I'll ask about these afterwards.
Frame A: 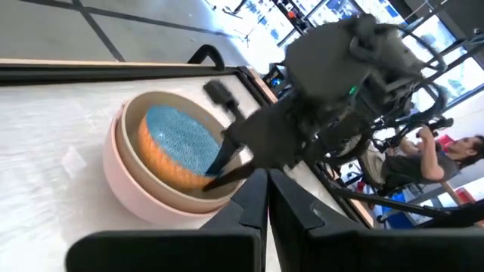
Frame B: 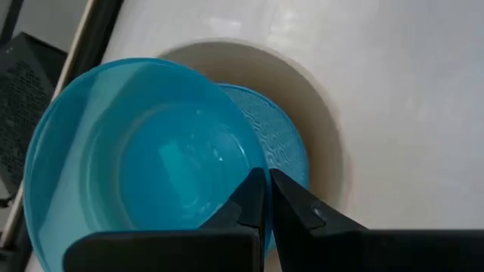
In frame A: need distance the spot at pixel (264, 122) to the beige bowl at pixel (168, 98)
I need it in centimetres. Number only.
14.5
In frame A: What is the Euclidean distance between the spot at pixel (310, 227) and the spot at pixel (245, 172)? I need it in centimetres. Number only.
22.7
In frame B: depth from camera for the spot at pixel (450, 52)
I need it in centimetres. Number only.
23.6
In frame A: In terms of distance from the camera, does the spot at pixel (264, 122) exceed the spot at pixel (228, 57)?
no
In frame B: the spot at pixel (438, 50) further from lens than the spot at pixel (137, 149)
yes
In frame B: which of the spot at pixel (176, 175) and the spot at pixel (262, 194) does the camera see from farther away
spot at pixel (176, 175)
